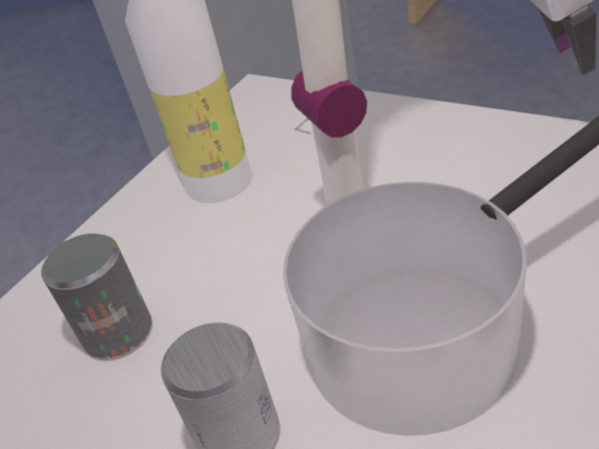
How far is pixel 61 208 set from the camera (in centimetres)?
223.3

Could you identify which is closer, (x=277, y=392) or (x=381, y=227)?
(x=277, y=392)

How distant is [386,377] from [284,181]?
399mm

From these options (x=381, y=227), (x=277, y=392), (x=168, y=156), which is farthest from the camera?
(x=168, y=156)

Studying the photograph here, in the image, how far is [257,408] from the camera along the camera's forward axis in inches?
21.57

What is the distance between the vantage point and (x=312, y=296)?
0.661m

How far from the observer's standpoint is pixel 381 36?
9.026 feet

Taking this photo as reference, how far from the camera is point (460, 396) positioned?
21.52 inches

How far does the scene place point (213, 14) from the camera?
161.1 centimetres

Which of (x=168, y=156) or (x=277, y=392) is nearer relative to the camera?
(x=277, y=392)

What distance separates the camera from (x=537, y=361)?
608 mm

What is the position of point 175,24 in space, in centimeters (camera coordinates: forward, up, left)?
(71.9, 20.6, 12.8)

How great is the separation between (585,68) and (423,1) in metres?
2.170

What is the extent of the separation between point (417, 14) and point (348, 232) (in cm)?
229.8

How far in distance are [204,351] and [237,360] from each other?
0.098ft

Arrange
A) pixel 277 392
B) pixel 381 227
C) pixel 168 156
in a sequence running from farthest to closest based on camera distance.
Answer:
pixel 168 156 > pixel 381 227 > pixel 277 392

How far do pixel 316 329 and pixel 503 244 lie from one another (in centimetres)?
19.3

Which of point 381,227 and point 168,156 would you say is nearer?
point 381,227

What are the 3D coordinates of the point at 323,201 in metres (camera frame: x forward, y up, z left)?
(0.832, 0.027, -0.028)

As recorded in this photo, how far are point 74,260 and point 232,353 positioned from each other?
0.209m

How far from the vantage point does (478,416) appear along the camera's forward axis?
1.894 feet

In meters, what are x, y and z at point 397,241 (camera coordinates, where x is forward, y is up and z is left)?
(0.692, -0.017, -0.098)

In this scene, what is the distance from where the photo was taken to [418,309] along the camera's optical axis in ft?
2.207
